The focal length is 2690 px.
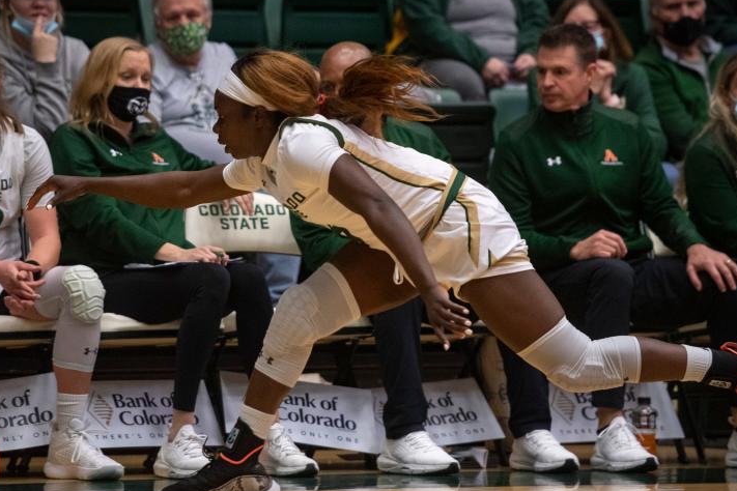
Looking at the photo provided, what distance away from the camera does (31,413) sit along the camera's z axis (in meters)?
10.4

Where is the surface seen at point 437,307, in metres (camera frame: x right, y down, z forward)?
(0.17, 0.15, 6.71)

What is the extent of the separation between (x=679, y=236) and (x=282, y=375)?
3801mm

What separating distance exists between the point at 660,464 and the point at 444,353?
153 cm

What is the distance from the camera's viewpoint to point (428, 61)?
558 inches

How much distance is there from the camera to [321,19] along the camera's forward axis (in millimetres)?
14815

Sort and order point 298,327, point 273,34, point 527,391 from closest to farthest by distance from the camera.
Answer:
point 298,327 → point 527,391 → point 273,34

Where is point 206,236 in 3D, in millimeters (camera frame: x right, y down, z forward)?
(-675, -37, 11227)

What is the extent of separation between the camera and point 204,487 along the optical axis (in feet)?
25.6

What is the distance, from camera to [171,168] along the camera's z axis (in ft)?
36.5

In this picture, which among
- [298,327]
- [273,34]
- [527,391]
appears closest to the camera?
[298,327]

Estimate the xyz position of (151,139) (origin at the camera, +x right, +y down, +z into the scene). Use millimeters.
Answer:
(-897, -440, 11122)

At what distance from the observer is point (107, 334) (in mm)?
10178

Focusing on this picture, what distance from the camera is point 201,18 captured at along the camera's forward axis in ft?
41.4

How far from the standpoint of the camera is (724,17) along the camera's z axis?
15.8 m

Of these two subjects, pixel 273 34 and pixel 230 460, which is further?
pixel 273 34

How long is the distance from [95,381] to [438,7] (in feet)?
14.4

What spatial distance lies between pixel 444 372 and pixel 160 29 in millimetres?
2103

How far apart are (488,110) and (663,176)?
1.33 meters

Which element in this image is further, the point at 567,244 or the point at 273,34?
the point at 273,34

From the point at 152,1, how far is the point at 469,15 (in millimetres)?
2520

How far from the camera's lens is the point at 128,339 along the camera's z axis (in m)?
10.4

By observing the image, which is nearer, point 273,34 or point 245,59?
point 245,59
